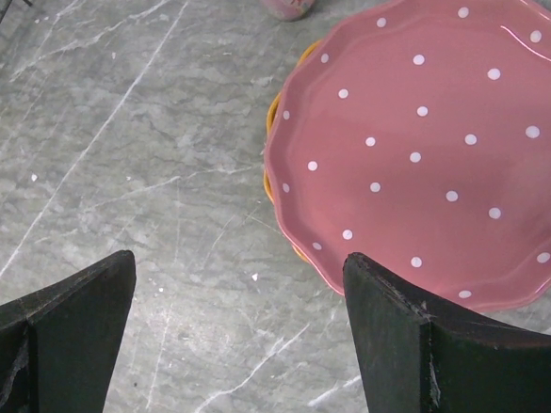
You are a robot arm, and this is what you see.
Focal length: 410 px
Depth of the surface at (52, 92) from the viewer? It's 35.7 centimetres away.
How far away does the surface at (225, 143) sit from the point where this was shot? It's 31.7 centimetres away.
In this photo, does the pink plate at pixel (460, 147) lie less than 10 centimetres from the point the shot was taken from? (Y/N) N.
